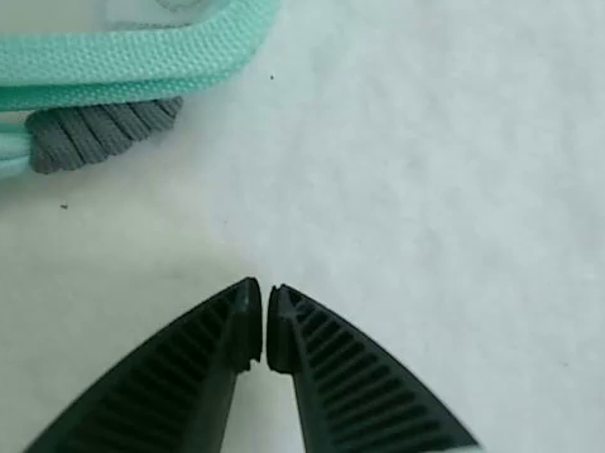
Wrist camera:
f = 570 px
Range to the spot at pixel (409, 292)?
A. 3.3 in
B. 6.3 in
B
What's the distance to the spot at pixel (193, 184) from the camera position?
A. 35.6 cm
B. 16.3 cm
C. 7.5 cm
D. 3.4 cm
B
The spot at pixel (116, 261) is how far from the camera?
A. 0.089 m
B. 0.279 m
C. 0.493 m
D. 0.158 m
D
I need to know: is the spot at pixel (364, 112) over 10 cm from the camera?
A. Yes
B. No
A
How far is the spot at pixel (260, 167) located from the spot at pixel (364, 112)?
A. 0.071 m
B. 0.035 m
B
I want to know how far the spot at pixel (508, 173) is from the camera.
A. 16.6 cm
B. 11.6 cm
A
